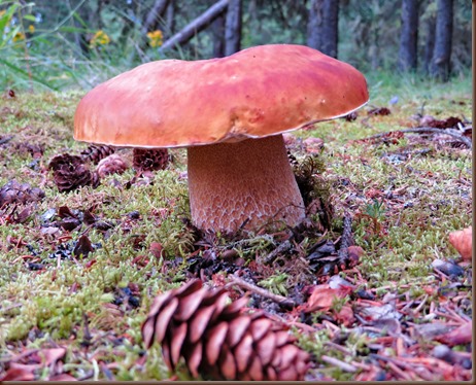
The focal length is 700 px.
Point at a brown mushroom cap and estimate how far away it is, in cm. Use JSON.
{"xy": [218, 98], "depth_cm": 30.0}
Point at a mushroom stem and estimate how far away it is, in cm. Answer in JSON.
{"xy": [243, 185], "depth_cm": 36.0}
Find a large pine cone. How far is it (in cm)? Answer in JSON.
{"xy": [221, 338], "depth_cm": 25.4}
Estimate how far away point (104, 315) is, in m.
0.295
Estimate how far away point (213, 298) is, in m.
0.268
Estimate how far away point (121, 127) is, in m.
0.313
